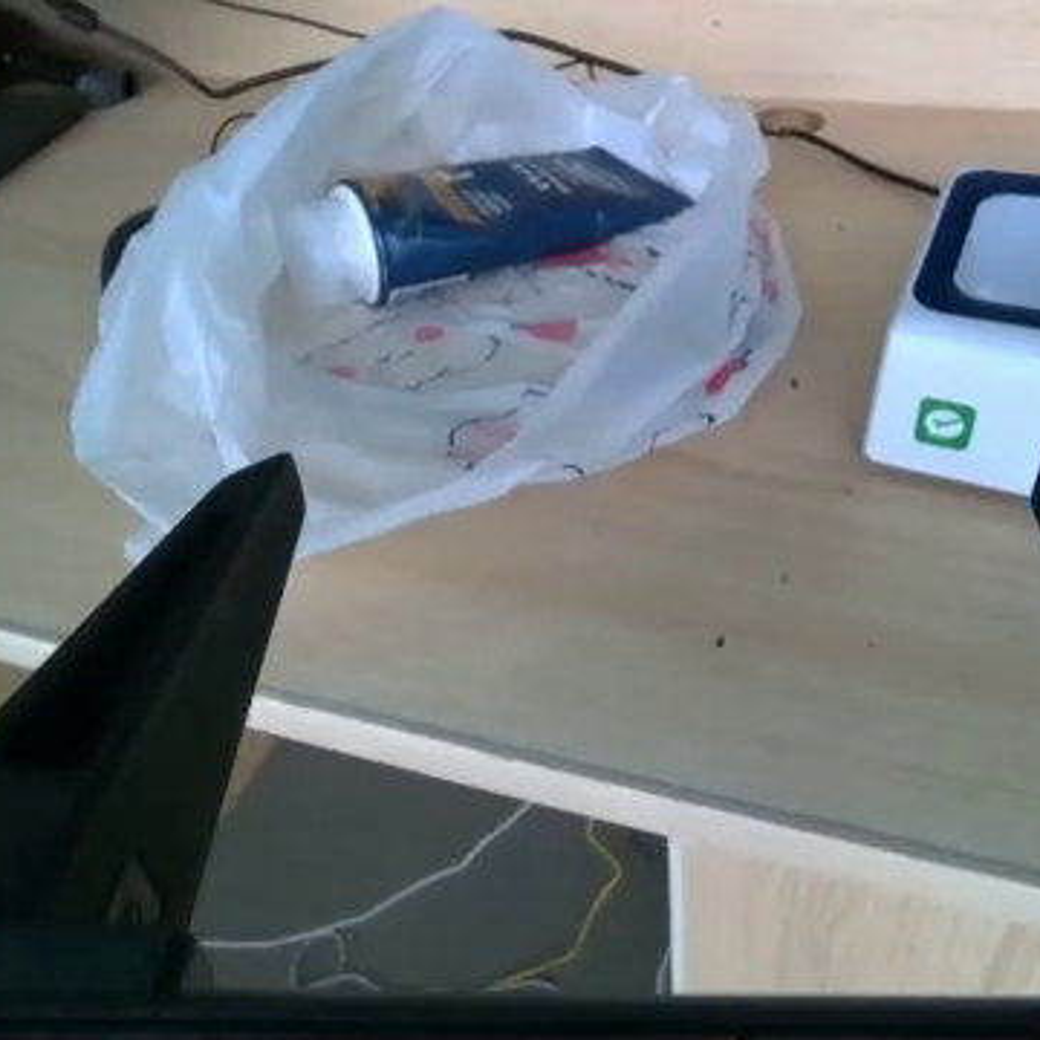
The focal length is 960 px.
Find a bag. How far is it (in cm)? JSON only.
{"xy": [524, 377], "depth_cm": 41.9}
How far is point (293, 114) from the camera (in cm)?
41.5
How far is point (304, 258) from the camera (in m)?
0.442
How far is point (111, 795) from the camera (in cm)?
7.2
